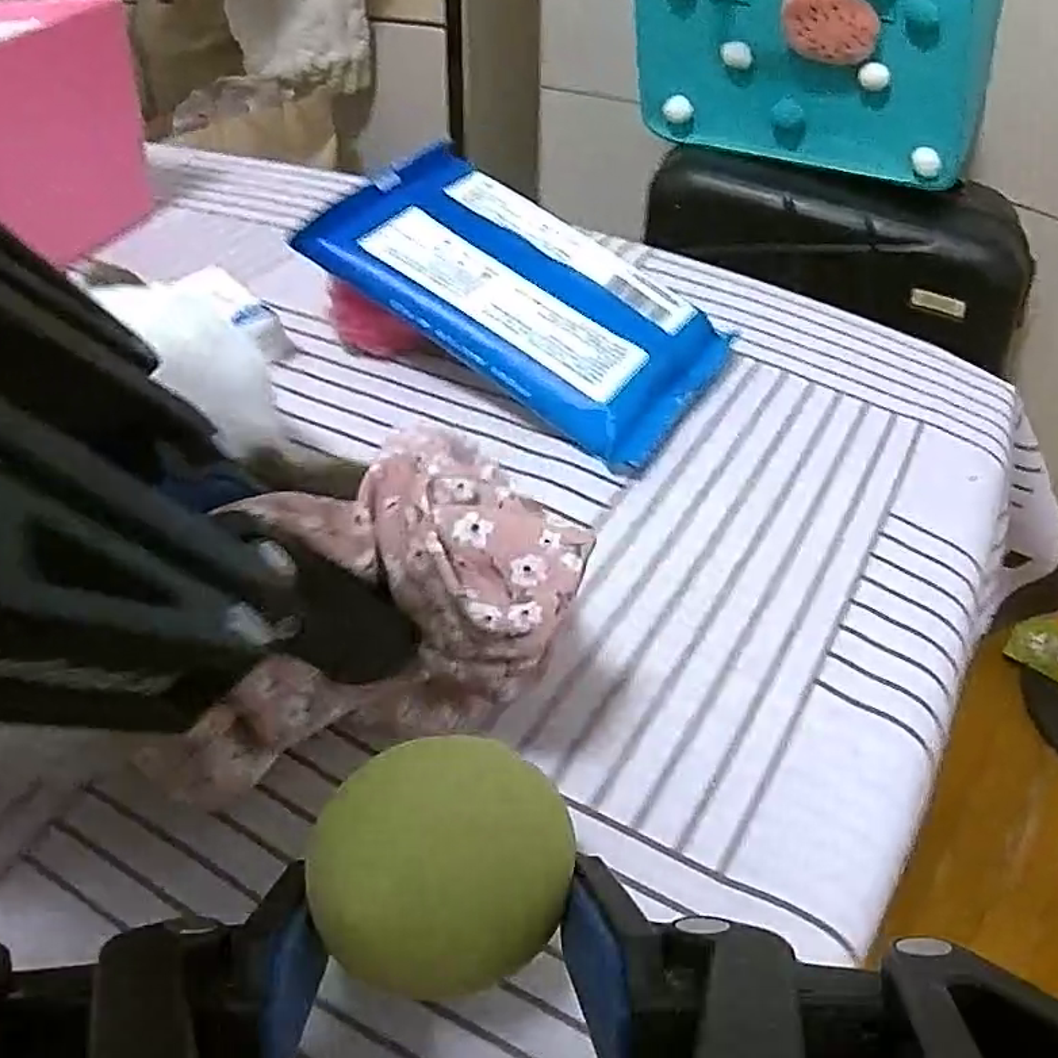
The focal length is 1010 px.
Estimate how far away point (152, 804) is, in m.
0.209
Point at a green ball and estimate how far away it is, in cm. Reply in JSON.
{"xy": [444, 847], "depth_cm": 12.6}
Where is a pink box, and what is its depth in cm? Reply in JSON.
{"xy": [16, 96], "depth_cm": 32.4}
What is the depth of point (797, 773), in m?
0.214
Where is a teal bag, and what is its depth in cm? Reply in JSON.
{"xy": [775, 41], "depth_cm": 70.0}
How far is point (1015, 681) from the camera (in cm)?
108.2
